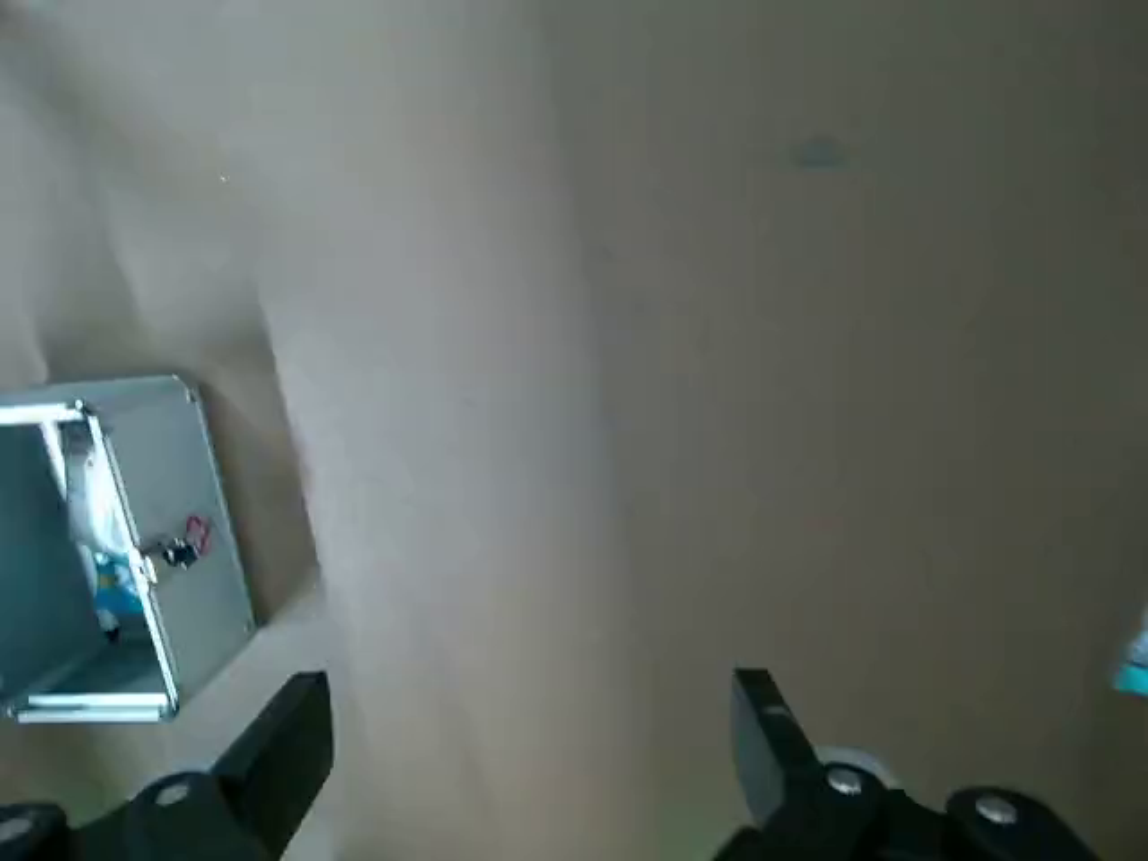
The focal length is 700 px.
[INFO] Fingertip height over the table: 396 mm
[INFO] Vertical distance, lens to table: 529 mm
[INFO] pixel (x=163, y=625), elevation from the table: 113 mm
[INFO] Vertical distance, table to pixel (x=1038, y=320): 0 mm
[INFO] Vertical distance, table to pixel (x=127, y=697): 109 mm
